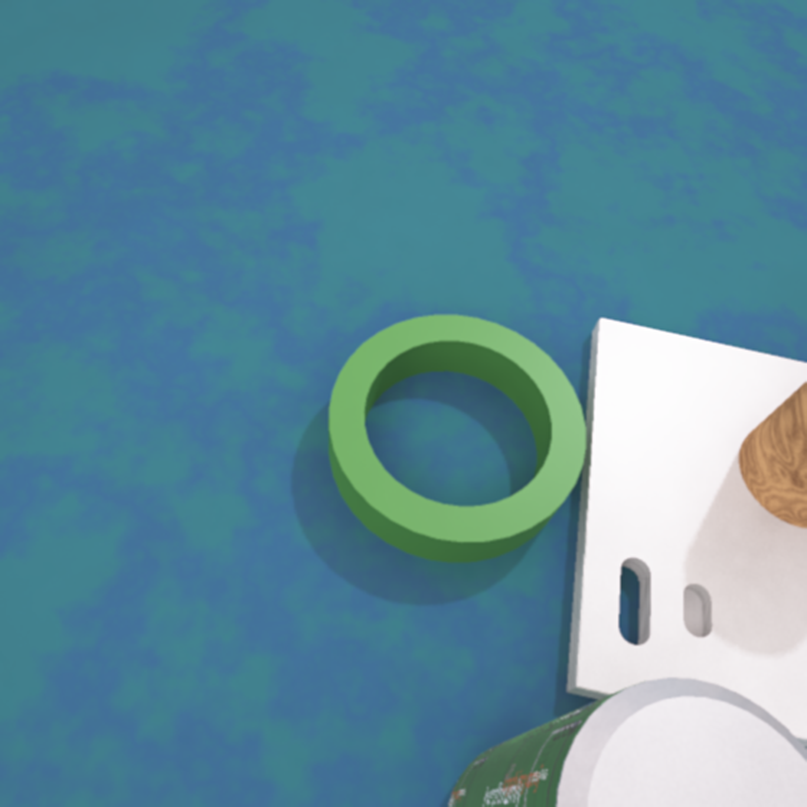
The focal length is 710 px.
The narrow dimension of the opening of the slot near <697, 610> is 0.4 inches.
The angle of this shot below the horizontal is 59°.
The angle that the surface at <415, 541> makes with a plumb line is 0°.
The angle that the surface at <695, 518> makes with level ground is 0°.
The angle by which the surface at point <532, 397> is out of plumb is 0°.
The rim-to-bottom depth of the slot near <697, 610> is 0.3 inches.
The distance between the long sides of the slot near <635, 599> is 0.5 inches.
